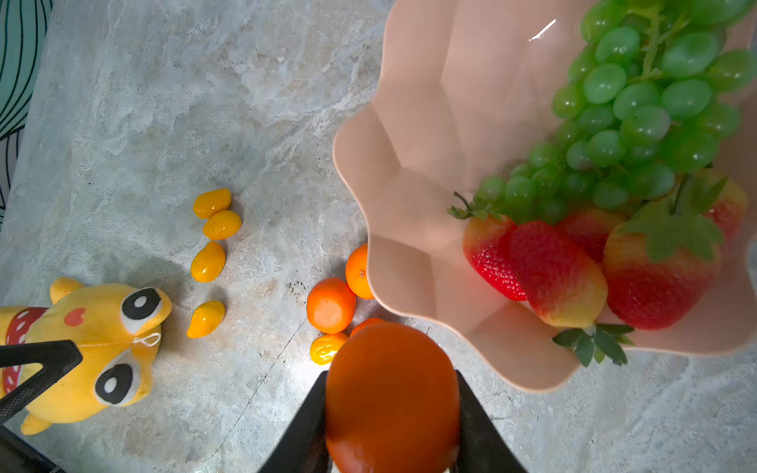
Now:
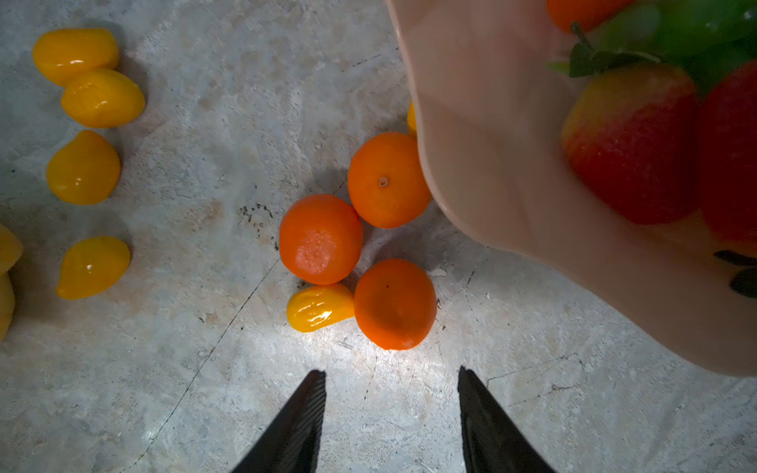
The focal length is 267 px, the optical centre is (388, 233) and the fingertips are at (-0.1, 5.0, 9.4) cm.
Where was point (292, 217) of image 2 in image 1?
[313, 293]
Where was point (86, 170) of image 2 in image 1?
[210, 264]
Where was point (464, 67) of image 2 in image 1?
[402, 212]
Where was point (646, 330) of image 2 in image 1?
[502, 372]
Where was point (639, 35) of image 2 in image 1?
[491, 196]
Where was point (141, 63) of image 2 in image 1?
[241, 202]
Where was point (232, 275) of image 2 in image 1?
[280, 326]
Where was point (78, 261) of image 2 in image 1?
[200, 316]
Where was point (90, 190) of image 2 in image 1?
[209, 274]
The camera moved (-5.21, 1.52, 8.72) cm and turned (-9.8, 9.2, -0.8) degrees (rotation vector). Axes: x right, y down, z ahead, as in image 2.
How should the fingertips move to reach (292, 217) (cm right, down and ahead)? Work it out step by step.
Same point in image 1: (313, 293)
Lens distortion: small, but non-square pixels can throw off triangulation
Depth by eye ≈ 12.7 cm
Right of the camera = (x - centre x) × depth / focal length = (292 - 388) × 12.7 / 267 = -4.6 cm
Down from the camera = (y - centre y) × depth / focal length = (217 - 233) × 12.7 / 267 = -0.8 cm
From the fingertips = (right, down, depth) - fingertips = (-4.6, -0.8, 12.7) - (-0.1, 5.0, 9.4) = (-4.5, -5.8, 3.3) cm
Would the fingertips close on that exact spot? no
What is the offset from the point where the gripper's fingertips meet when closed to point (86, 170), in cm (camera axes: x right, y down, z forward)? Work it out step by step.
Same point in image 1: (210, 264)
Lens distortion: small
Corrected for the turn = (210, 264) rotated by (9.8, -9.2, 0.8) degrees = (141, 216)
Parallax in x = 141 - 86 = 55 px
Pixels from centre = 141 - 388 = -247 px
Depth = (focal length × move right - pixels from centre × move ahead) / parallax = (267 × (-5.21) - (-247) × 8.72) / 55 = (-1391.07 - (-2153.84)) / 55 = 762.77 / 55 = 13.9 cm
Right of the camera ≈ -15.8 cm
Down from the camera ≈ -3.1 cm
From the fingertips = (right, down, depth) - fingertips = (-15.8, -3.1, 13.9) - (-0.1, 5.0, 9.4) = (-15.7, -8.1, 4.5) cm
Would the fingertips close on that exact spot? no
